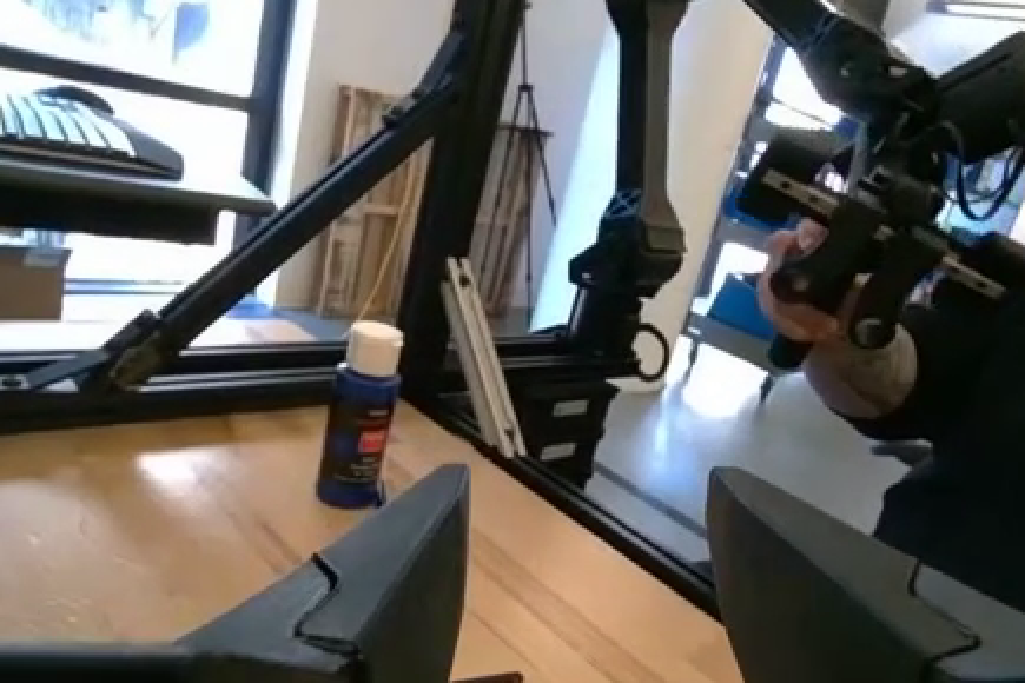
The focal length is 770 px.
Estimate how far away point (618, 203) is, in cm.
73.0
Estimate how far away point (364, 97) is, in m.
3.158
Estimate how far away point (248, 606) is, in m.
0.065
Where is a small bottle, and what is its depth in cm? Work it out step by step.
Position in the image: (364, 394)
Endpoints: (347, 508), (374, 324)
Span in the image = √((374 - 347)² + (508 - 324)²) = 186 px
True span ≈ 10.2 cm
Depth = focal length × true span / span in the image = 770 × 10.2 / 186 = 42.2 cm
